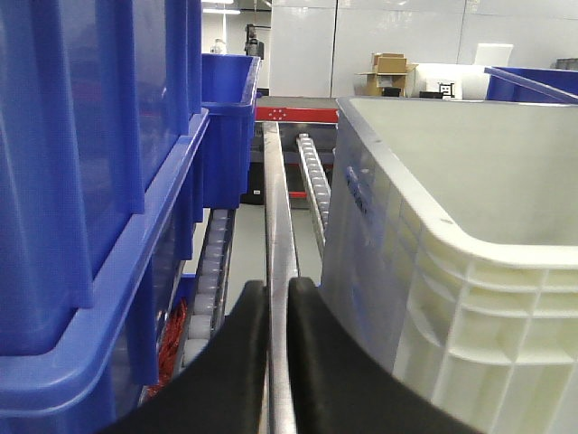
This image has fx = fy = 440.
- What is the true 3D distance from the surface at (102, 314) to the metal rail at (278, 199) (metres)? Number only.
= 0.462
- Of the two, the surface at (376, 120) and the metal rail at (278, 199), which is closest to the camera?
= surface at (376, 120)
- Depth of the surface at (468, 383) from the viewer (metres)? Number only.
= 0.189
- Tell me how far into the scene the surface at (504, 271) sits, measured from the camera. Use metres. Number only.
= 0.166
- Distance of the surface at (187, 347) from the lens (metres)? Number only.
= 0.436
